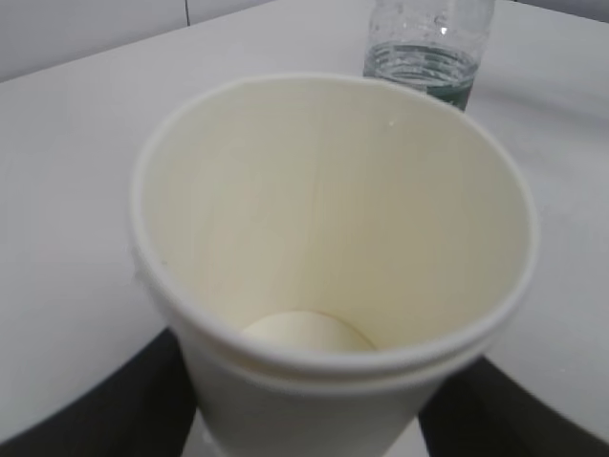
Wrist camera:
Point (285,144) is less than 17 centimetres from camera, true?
yes
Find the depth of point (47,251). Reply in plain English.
Point (47,251) is at a depth of 23.9 centimetres.
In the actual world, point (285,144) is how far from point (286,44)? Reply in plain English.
Point (285,144) and point (286,44) are 40.7 centimetres apart.
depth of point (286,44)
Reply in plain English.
Point (286,44) lies at roughly 48.9 centimetres from the camera.
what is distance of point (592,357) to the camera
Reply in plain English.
The range from the camera to point (592,357) is 20.9 centimetres.
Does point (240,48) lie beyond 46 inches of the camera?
no
